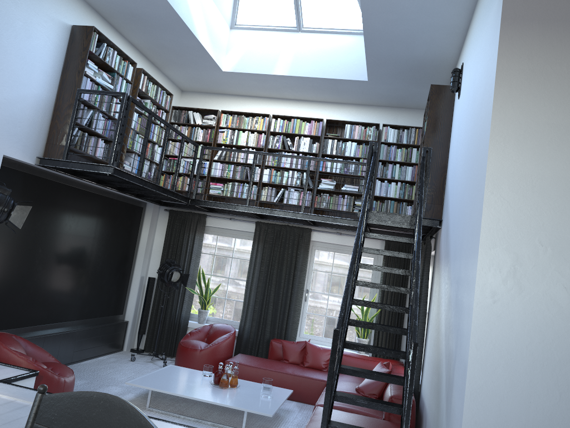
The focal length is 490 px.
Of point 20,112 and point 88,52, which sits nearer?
point 20,112

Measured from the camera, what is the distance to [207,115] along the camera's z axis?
8.45 meters

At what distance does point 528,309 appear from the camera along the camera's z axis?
9.71 ft

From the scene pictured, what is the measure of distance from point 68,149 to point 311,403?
438 centimetres

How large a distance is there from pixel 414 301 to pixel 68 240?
4589mm

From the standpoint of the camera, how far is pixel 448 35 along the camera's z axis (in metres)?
5.50

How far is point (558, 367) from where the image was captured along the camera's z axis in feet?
9.43

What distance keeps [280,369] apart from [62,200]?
11.8 ft

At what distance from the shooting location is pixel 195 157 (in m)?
7.49

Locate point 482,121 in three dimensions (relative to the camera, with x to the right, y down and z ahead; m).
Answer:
(1.42, -0.52, 3.53)

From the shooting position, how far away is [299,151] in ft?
26.1

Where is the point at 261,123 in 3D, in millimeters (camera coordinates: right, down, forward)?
(-382, -1160, 8159)

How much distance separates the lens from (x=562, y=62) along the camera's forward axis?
3160 millimetres

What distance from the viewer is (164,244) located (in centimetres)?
835

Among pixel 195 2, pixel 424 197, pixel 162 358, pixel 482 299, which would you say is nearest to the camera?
pixel 482 299

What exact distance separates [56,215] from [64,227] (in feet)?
0.79

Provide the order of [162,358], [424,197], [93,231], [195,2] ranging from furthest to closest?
[162,358]
[93,231]
[195,2]
[424,197]

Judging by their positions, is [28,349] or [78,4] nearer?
[28,349]

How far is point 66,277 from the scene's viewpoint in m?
6.47

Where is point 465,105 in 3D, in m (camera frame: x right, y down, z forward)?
(1.73, -0.86, 4.75)

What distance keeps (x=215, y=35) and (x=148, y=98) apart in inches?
53.2

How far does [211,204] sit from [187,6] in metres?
2.78

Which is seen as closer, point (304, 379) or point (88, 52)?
point (88, 52)
